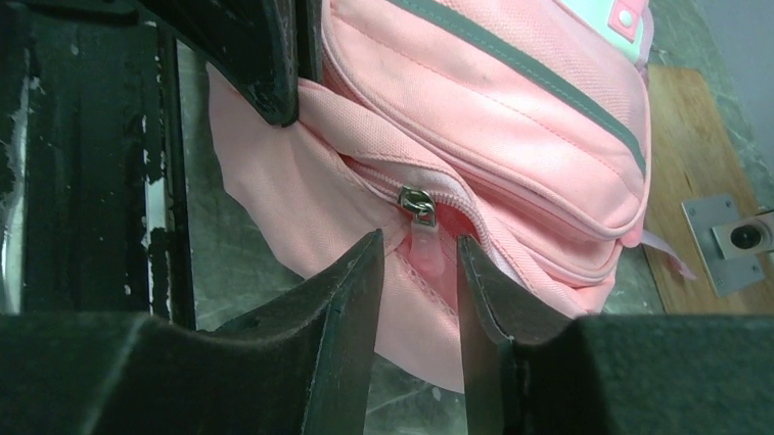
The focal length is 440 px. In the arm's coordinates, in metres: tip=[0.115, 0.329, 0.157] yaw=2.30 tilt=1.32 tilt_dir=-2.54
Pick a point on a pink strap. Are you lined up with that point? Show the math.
Pink strap: at (651, 240)
Spot straight below the gripper: (407, 250)
Gap right in the image ≈ 0.283 m
Gap up in the image ≈ 0.075 m
Image right, in the arm's axes = (cos(yaw), sin(yaw)) = (cos(2.30), sin(2.30)) = (-0.666, 0.746)
Image up, in the arm's axes = (-sin(yaw), cos(yaw)) = (-0.746, -0.666)
Move = gap right × image right + gap up × image up = 0.283 × (-0.666, 0.746) + 0.075 × (-0.746, -0.666) = (-0.244, 0.161) m
Target = tip + move = (0.115, 0.329) + (-0.244, 0.161) = (-0.129, 0.490) m
Distance to move = √((-0.244)² + 0.161²) = 0.292 m
Lined up (within 0.02 m)? 0.292 ≥ 0.02, so no
